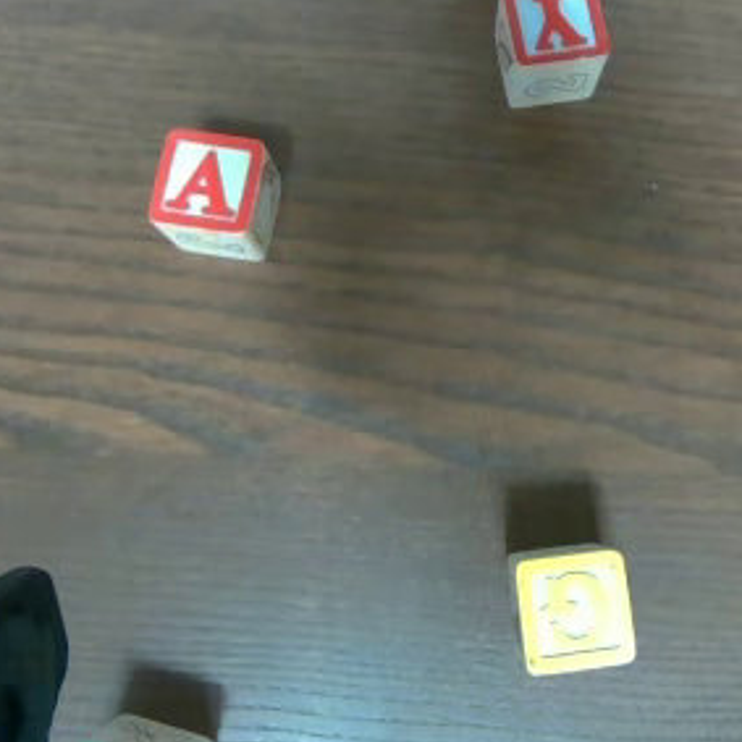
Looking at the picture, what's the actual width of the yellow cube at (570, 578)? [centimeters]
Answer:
2.9 cm.
